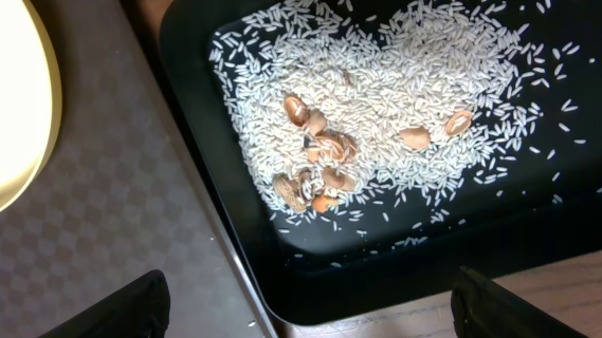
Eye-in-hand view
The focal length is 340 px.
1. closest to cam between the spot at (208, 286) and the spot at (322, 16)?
The spot at (322, 16) is the nearer one.
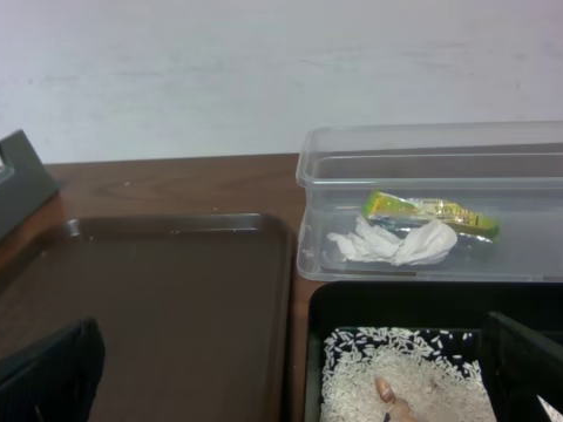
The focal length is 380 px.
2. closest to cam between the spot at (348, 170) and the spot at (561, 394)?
The spot at (561, 394) is the nearer one.
